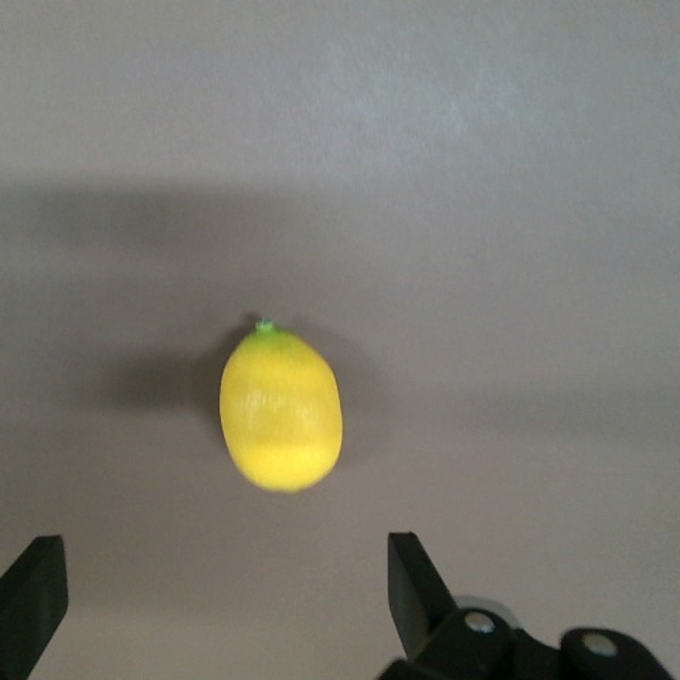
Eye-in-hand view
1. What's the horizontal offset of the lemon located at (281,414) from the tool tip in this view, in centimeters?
Right 2.0 cm.
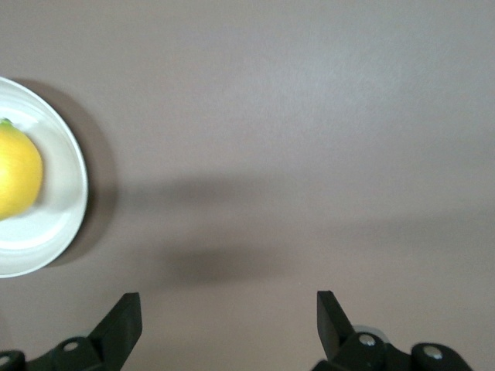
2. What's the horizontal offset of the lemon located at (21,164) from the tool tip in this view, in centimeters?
Left 19.1 cm.
